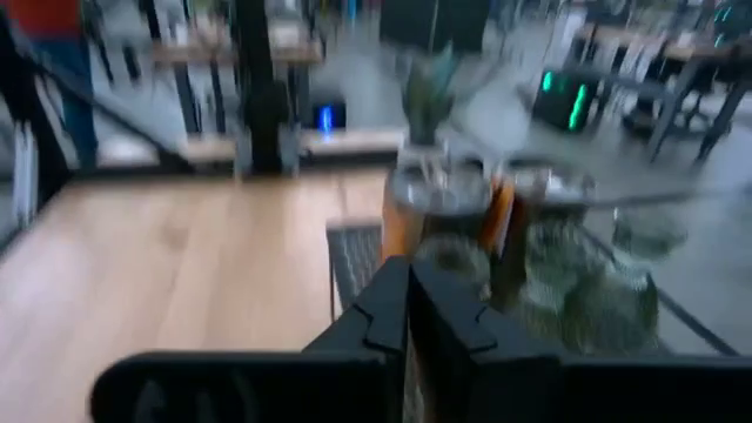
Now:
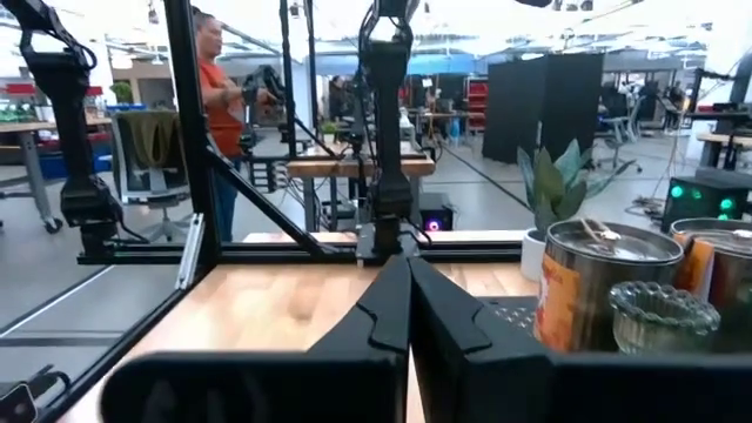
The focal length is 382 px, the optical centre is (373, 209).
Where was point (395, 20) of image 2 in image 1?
out of view
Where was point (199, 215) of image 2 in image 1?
[27, 131]
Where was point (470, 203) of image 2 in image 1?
[365, 91]
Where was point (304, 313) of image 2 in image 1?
[178, 237]
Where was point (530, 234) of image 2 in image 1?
[405, 143]
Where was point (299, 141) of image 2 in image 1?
[162, 14]
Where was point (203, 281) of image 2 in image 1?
[53, 208]
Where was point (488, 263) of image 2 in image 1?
[370, 168]
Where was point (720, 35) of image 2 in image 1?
out of view
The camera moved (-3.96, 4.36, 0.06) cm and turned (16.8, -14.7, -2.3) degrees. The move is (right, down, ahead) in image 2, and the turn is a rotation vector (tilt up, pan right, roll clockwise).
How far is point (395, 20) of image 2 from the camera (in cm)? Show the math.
Match in image 1: out of view, so can't triangulate
Estimated depth ≈ 65.3 cm
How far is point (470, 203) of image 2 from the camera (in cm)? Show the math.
Match in image 1: (365, 91)
Lens distortion: small
Without the rotation = (365, 91) rotated by (-16.8, 14.7, 2.3) degrees = (466, 207)
Parallax in x = 466 - 470 = -4 px, too small to triangulate
Estimated depth ≈ 422.4 cm
